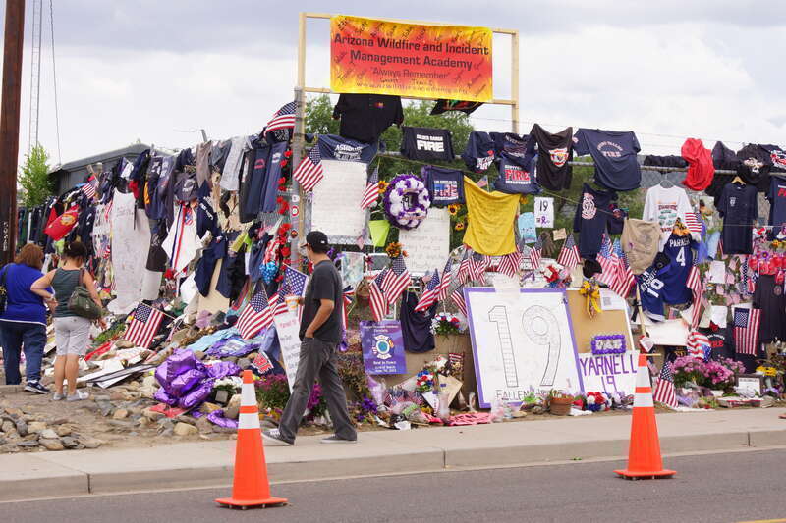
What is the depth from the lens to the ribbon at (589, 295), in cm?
1800.0
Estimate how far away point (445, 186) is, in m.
16.865
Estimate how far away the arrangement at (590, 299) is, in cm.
1800.0
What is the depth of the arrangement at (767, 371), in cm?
1770.0
